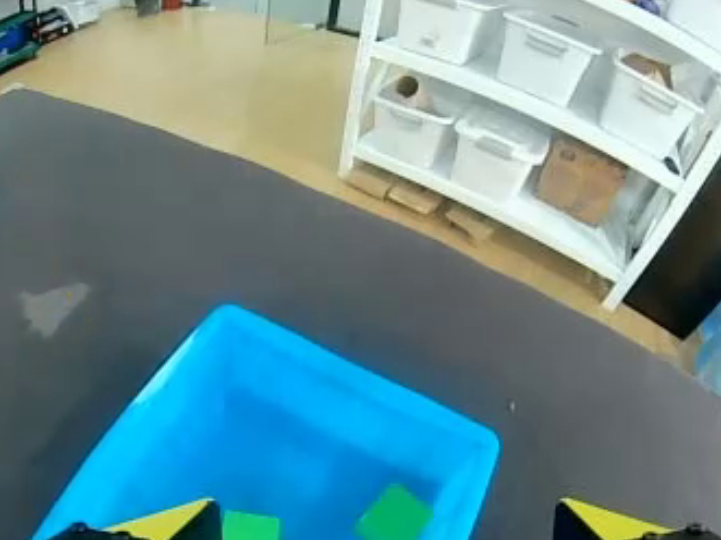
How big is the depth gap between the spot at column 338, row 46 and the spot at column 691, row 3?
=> About 2080 millimetres
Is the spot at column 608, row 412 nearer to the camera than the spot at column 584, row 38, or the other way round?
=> The spot at column 608, row 412
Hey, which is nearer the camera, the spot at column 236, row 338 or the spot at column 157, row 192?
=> The spot at column 236, row 338
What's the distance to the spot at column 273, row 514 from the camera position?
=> About 233 millimetres
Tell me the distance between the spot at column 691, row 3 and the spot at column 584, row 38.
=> About 419 millimetres
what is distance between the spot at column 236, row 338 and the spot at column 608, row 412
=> About 283 millimetres
